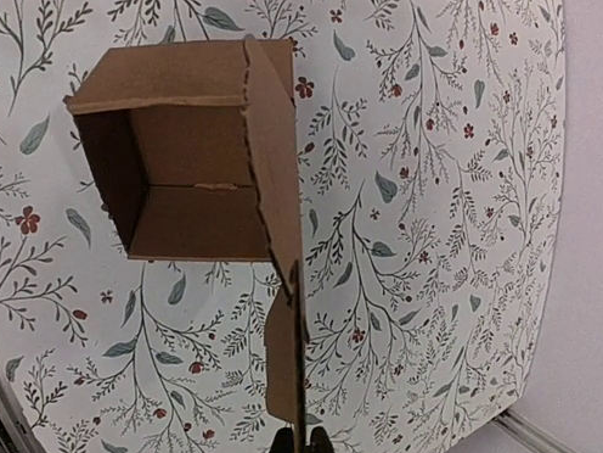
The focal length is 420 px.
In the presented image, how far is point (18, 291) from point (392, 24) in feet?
1.230

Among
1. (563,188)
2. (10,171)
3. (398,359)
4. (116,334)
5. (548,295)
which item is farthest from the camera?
(548,295)

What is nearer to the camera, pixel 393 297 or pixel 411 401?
pixel 393 297

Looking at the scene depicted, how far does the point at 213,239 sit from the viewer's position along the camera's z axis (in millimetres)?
242

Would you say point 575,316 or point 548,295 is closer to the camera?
point 575,316

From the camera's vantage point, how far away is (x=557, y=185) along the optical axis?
53.1 centimetres

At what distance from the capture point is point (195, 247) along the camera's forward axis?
239 millimetres

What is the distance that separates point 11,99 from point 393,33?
0.311 metres

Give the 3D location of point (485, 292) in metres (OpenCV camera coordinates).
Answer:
(0.239, 0.086, 0.498)

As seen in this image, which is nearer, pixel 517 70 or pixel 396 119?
pixel 396 119

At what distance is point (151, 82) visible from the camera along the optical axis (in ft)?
0.545

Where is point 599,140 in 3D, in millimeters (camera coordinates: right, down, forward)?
(419, -121, 470)

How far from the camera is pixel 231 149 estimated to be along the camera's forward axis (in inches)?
10.34

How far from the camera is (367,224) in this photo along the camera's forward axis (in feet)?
1.238

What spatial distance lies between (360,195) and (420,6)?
0.191 m

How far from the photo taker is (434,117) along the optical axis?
0.384 meters

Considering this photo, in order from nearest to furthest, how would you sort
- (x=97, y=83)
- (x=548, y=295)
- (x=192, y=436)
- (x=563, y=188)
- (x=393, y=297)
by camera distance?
(x=97, y=83), (x=192, y=436), (x=393, y=297), (x=563, y=188), (x=548, y=295)

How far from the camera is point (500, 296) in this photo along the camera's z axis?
520mm

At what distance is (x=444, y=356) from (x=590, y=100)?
1.344 ft

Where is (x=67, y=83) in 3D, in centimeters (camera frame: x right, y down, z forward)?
(-15.5, -9.5, 23.3)

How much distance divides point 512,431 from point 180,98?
0.809 meters

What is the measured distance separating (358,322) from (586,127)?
1.411 ft

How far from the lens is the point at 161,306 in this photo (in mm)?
304
